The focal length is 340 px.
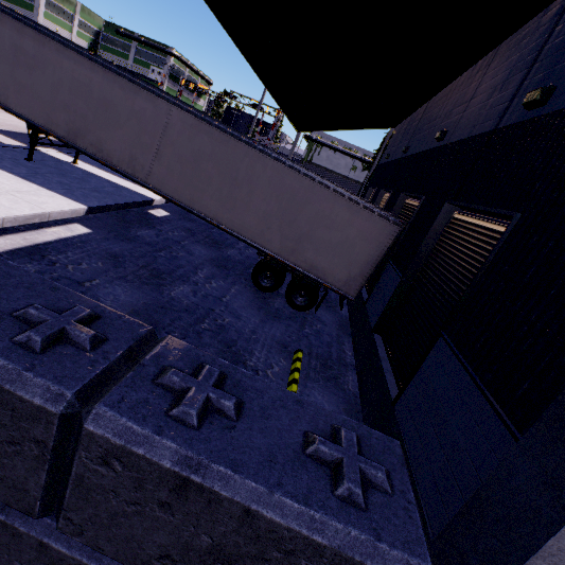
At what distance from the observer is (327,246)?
411 inches

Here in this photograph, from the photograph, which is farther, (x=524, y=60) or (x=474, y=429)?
(x=524, y=60)

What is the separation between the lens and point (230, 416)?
80.0 inches

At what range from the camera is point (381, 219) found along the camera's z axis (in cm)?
1002

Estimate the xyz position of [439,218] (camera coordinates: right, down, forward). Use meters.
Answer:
(3.45, -1.42, 7.74)

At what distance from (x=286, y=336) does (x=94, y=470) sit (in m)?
7.63

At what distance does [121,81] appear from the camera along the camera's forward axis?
9.79 meters

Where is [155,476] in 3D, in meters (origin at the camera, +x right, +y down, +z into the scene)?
(-0.65, 0.99, 1.70)

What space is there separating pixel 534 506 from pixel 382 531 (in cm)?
166

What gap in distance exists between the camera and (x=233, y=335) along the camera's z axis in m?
8.03

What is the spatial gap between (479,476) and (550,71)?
6293mm

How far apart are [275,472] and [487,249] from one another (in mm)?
5329

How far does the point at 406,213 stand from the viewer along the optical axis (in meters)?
11.5

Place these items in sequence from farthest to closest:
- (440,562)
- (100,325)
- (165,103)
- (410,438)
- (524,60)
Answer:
(165,103)
(524,60)
(410,438)
(440,562)
(100,325)

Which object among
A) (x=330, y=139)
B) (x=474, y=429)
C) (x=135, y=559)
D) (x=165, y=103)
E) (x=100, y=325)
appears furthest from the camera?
(x=330, y=139)

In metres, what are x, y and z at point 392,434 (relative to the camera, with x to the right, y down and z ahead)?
(1.74, 2.41, 5.55)

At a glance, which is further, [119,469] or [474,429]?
[474,429]

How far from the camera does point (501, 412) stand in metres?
3.57

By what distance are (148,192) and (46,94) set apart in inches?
179

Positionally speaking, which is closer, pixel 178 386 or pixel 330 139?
pixel 178 386

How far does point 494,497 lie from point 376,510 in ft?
5.92

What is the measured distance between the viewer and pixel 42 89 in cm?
1014

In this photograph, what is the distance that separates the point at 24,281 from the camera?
2378 mm
